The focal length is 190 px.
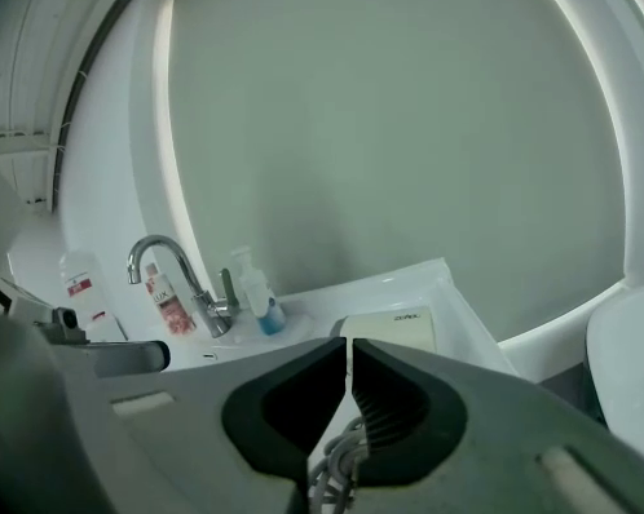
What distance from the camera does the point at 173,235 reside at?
64.5cm

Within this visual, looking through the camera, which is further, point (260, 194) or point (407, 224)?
point (260, 194)

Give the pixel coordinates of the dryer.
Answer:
(389, 328)

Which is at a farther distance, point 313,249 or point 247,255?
point 313,249

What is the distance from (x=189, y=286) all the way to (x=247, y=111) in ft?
1.617

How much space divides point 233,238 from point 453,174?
0.650 meters

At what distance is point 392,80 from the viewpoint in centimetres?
33.6

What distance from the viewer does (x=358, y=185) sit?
1.445 feet

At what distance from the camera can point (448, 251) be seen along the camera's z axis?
410 millimetres

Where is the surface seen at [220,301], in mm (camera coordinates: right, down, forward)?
(-233, 102, 430)

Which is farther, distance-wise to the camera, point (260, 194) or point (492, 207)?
point (260, 194)

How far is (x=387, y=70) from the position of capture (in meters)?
0.330

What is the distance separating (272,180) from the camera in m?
0.514

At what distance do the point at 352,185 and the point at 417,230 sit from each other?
0.191 meters

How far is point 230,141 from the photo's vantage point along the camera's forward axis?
0.526 m

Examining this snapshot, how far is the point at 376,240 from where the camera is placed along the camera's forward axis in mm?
465

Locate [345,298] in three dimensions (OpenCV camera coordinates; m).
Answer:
(0.046, 0.083, 0.379)

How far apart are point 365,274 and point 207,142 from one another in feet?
2.148
